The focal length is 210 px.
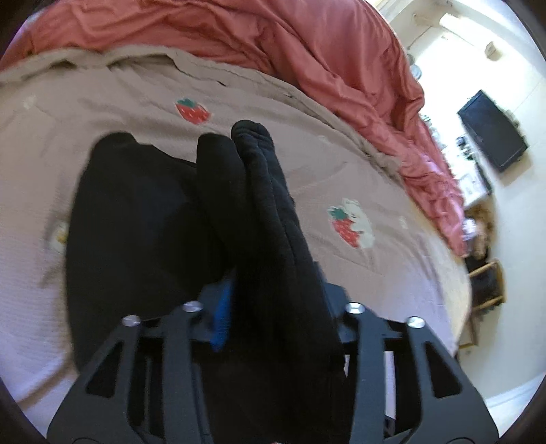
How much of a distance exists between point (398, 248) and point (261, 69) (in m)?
0.510

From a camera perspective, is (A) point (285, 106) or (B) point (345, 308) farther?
(A) point (285, 106)

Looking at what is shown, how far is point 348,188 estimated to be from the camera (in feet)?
1.204

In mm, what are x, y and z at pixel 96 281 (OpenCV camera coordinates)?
(-107, 39, 90)

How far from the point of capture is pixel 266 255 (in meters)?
0.101

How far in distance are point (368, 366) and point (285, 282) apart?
0.166 ft

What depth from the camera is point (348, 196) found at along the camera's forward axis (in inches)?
13.90

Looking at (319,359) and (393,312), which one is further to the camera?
(393,312)

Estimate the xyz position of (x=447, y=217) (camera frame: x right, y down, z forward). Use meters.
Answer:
(0.713, -0.001, 0.637)

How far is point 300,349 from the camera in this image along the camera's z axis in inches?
2.78

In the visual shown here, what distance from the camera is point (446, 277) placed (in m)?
0.481

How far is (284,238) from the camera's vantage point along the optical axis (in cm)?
10.0

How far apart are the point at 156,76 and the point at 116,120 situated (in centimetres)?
13.4

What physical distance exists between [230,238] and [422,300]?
438 mm

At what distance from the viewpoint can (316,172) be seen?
339mm

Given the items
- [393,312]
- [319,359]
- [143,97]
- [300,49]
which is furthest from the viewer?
[300,49]

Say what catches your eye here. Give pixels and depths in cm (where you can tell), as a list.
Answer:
- small black garment [143,218]: 12.1 cm
- crumpled red duvet [307,44]: 36.6 cm
- dark screen [491,129]

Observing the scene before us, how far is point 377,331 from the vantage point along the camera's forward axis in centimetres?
6.3
